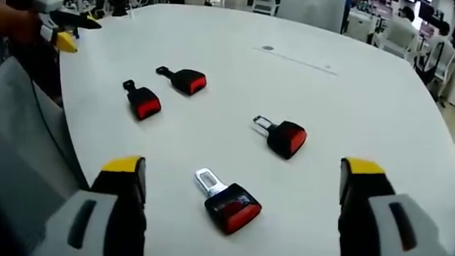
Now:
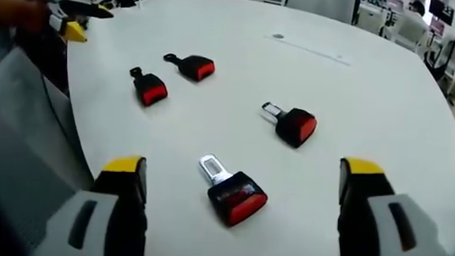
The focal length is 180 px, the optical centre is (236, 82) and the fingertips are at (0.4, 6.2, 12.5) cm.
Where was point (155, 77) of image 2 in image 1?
[148, 91]
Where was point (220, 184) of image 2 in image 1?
[216, 195]
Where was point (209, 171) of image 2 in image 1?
[205, 184]
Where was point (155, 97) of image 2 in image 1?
[149, 110]
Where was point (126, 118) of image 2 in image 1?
[120, 131]
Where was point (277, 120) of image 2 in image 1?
[268, 133]
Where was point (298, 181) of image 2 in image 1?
[290, 191]
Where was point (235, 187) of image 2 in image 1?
[231, 198]
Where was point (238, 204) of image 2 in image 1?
[234, 214]
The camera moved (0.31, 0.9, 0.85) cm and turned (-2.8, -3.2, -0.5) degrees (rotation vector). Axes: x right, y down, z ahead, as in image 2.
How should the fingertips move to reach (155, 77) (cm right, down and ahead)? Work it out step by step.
Match in image 1: (148, 91)
Lens distortion: small
With the camera's turn undone = (148, 91) rotated by (2.8, 3.2, 0.5) degrees = (160, 81)
Disparity in x = 160 − 155 = 5 px, too small to triangulate
Estimated depth ≈ 30.8 cm
Right of the camera ≈ -14.9 cm
Down from the camera ≈ -0.9 cm
Offset = (right, down, depth) − fingertips = (-14.9, -0.9, 30.8) − (0.4, 6.2, 12.5) = (-15.3, -7.1, 18.3) cm
Between the fingers? no
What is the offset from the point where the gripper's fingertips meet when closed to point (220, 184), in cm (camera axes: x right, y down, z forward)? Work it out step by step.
Match in image 1: (216, 195)
Lens distortion: too large to triangulate
Estimated depth ≈ 15.9 cm
Right of the camera ≈ -1.5 cm
Down from the camera ≈ 10.2 cm
Offset = (right, down, depth) − fingertips = (-1.5, 10.2, 15.9) − (0.4, 6.2, 12.5) = (-1.9, 4.0, 3.4) cm
Between the fingers? no
